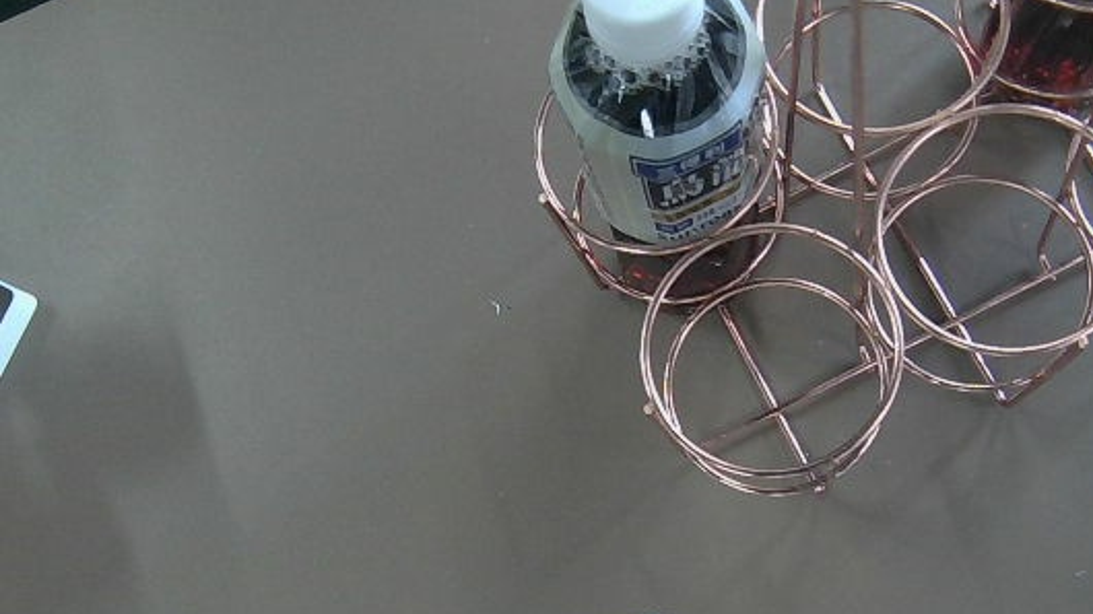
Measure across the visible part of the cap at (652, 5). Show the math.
Actual size ≈ 3.0 cm
Opposite edges: (582, 5), (704, 5)
Apparent size = 704 - 582 = 122 px
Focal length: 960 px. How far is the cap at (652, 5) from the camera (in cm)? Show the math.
Depth = focal length × actual size / apparent size = 960 × 3.0 / 122 = 23.6 cm
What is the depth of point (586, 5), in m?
0.23
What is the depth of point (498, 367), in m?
0.45
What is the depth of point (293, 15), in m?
0.49
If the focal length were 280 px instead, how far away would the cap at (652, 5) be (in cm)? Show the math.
Depth = focal length × actual size / apparent size = 280 × 3.0 / 122 = 6.9 cm
